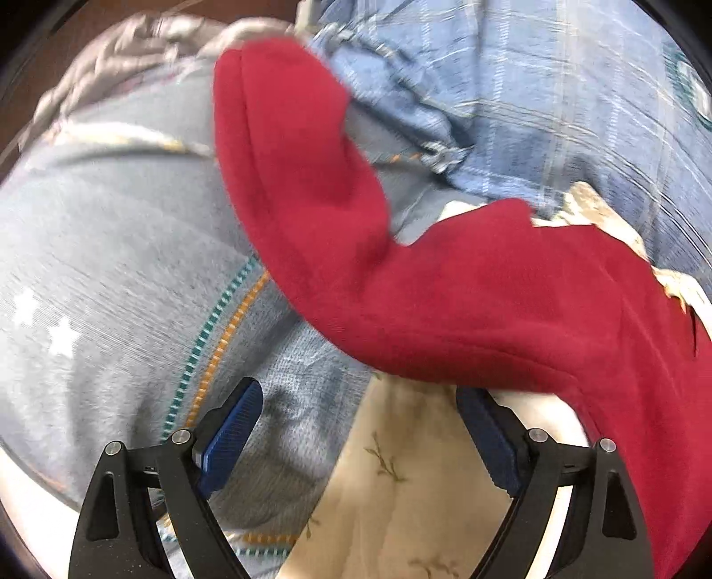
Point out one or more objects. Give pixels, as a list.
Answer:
- red fleece garment (467,294)

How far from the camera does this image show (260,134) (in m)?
0.132

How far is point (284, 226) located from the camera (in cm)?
12.7

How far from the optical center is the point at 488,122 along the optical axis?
23.6 cm

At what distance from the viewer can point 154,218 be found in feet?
0.315

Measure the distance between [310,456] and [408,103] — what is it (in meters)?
0.306

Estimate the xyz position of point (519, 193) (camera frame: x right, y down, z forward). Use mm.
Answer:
(189, -133, 268)

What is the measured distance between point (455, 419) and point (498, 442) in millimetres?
43

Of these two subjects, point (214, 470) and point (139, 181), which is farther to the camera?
point (139, 181)

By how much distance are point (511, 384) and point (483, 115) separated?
0.290 meters

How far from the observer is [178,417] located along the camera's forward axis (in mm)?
95

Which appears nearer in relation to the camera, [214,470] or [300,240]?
[214,470]

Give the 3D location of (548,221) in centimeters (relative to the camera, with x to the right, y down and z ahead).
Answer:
(20.9, -9.2, 24.2)

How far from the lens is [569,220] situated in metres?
0.237

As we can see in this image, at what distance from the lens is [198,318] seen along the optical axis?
0.108 m

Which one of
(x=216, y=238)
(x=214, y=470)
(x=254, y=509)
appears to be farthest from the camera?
(x=216, y=238)

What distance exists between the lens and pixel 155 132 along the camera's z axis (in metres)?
0.099

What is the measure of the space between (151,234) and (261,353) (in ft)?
0.271
